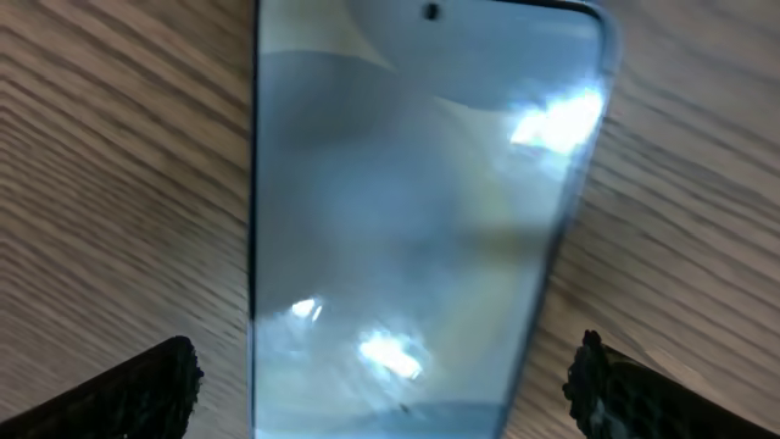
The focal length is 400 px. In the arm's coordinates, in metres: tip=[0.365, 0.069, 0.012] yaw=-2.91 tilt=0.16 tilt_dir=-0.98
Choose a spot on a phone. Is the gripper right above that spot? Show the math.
Phone: at (414, 220)
Where the gripper would land: (389, 330)
Error right in the image ≈ 0.006 m
Error up in the image ≈ 0.031 m
Image right, in the arm's axes = (cos(yaw), sin(yaw)) = (cos(-2.91), sin(-2.91)) = (-0.973, -0.230)
Image up, in the arm's axes = (-sin(yaw), cos(yaw)) = (0.230, -0.973)
Move = error right · image right + error up · image up = 0.006 · (-0.973, -0.230) + 0.031 · (0.230, -0.973) = (0.001, -0.032) m
Target = tip + move = (0.365, 0.069) + (0.001, -0.032) = (0.366, 0.037) m
Distance to move = √(0.001² + (-0.032)²) = 0.032 m
Lined up (within 0.02 m)? 0.032 ≥ 0.02, so no
